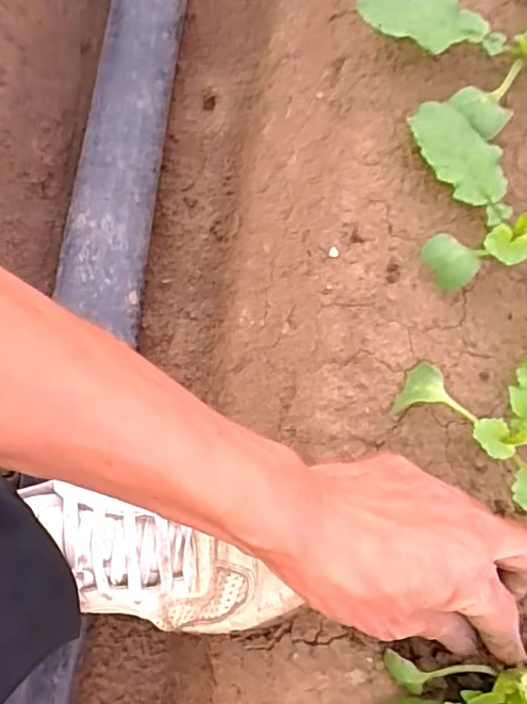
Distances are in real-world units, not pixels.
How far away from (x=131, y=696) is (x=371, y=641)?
0.20 meters

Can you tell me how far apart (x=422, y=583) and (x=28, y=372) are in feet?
0.59

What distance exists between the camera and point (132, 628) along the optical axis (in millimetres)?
430

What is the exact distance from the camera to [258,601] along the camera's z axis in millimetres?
316

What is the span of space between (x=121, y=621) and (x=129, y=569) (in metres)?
0.13

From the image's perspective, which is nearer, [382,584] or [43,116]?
[382,584]

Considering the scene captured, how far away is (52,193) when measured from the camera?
522mm

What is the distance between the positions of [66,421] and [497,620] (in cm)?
21.2

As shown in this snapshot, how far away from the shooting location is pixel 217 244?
53.9cm

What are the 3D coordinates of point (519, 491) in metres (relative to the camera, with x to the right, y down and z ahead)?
(0.116, 0.067, 0.303)

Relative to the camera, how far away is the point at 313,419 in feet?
1.22

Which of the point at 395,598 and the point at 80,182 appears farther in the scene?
the point at 80,182

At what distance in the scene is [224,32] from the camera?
621 mm

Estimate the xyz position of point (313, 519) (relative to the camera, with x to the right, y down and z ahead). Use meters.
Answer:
(0.019, 0.069, 0.250)

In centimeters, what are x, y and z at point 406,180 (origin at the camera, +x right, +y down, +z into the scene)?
(8.2, -10.0, 41.2)

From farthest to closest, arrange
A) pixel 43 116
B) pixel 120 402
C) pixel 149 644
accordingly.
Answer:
pixel 43 116
pixel 149 644
pixel 120 402

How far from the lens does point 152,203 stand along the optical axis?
0.53 metres

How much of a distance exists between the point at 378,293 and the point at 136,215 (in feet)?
0.75

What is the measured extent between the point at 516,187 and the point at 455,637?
0.903 feet

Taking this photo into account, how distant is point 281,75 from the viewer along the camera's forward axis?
1.802 ft

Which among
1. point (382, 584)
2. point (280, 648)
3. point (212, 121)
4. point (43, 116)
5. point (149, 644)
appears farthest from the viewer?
point (212, 121)

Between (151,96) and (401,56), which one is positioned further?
(151,96)

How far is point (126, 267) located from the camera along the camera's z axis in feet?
1.64
